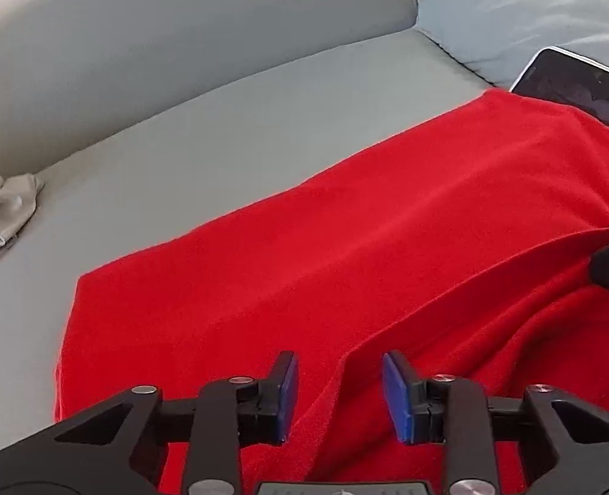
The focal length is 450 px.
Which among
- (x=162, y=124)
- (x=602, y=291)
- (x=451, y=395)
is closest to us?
(x=451, y=395)

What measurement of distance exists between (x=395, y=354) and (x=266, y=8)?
58.2 centimetres

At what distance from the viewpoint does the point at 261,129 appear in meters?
0.45

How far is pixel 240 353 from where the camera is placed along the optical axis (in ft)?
0.69

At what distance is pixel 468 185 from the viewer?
25.9 centimetres

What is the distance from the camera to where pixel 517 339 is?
0.15 metres

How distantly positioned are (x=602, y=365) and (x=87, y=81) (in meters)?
0.68

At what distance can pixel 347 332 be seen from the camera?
0.20 m

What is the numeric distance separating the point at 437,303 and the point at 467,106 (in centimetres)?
25.0

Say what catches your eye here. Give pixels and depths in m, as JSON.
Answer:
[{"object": "red garment", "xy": [339, 240], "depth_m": 0.267}, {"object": "grey sofa seat", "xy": [196, 120], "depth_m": 0.510}, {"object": "grey cushion", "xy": [579, 6], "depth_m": 0.377}]

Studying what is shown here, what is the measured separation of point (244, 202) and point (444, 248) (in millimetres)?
181

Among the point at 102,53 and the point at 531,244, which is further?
the point at 102,53

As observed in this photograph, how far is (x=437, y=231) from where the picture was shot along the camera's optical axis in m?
0.24

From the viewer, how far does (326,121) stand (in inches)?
16.70

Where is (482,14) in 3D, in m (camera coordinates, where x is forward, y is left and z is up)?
(0.479, -0.220, 0.300)

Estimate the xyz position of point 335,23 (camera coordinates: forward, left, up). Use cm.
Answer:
(58.8, -4.0, 32.5)

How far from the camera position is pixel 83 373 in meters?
0.21

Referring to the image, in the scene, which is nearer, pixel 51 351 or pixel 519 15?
pixel 51 351
